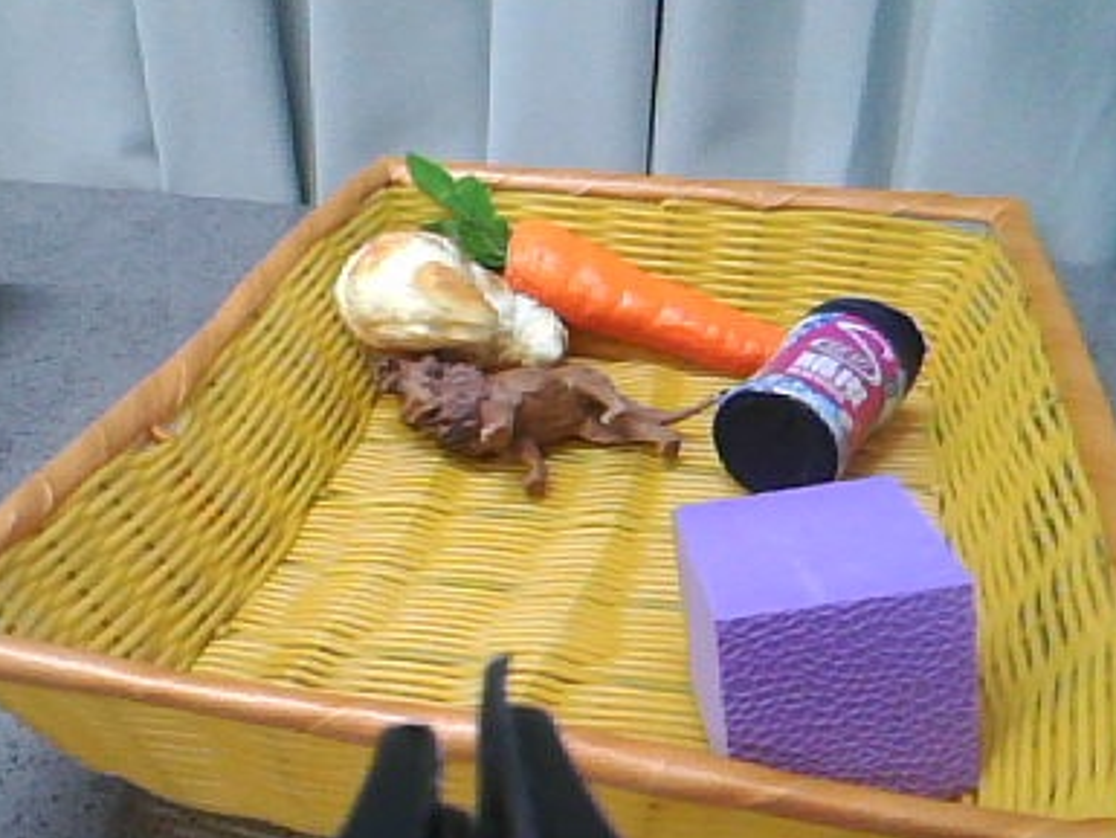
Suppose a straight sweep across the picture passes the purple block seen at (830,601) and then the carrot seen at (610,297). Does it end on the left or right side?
Left
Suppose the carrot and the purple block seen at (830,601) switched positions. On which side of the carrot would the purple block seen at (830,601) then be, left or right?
Left
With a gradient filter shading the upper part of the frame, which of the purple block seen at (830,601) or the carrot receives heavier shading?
The carrot
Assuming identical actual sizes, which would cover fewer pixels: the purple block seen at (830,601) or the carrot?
The carrot
